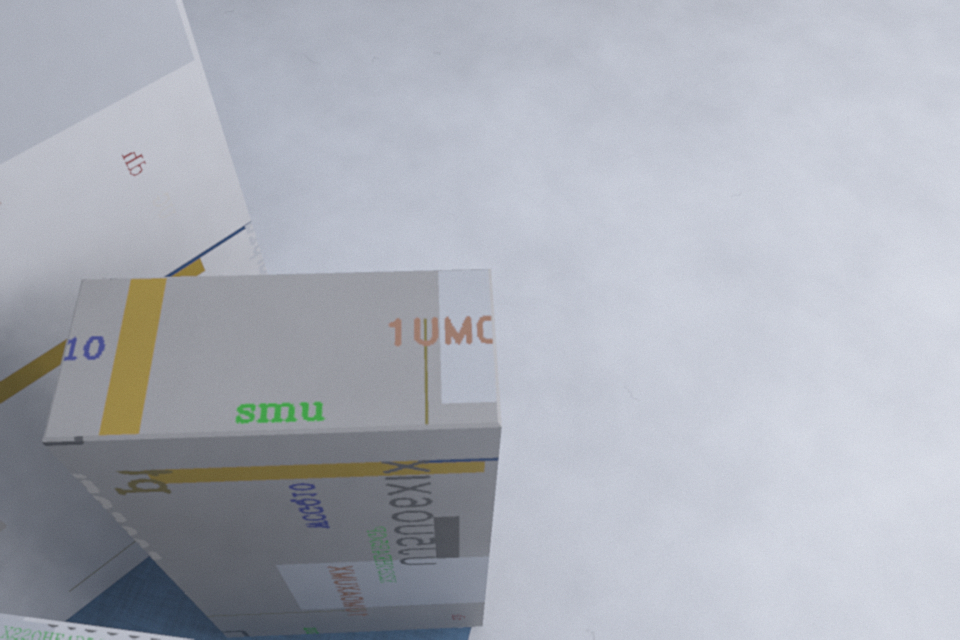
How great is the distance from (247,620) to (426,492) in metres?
0.133

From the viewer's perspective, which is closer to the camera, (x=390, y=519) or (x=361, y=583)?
(x=390, y=519)

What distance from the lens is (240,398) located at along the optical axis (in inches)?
7.42

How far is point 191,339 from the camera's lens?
0.644 ft

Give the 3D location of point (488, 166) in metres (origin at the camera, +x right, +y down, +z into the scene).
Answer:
(0.005, -0.081, 0.463)

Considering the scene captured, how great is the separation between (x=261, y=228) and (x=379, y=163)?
7.2 centimetres

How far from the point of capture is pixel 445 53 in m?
0.510

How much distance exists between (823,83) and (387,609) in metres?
0.385

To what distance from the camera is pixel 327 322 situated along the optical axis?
19.9 cm

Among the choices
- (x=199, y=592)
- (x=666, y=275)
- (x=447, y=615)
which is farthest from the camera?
(x=666, y=275)

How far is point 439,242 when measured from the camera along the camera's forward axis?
0.435m

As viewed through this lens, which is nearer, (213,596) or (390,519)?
(390,519)

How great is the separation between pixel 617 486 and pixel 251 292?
0.212m

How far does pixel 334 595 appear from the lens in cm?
28.9

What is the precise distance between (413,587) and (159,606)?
116 millimetres

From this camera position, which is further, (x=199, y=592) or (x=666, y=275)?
(x=666, y=275)

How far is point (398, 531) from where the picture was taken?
239mm

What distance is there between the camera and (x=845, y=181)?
0.463 metres

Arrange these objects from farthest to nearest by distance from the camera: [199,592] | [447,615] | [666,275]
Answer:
[666,275] > [447,615] > [199,592]

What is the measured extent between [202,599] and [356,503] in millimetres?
99

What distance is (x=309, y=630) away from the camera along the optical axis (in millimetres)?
327

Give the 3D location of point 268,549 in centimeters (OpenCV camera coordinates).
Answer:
(-6.0, 6.5, 24.7)

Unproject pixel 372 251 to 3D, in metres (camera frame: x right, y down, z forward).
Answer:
(-0.053, -0.034, 0.431)
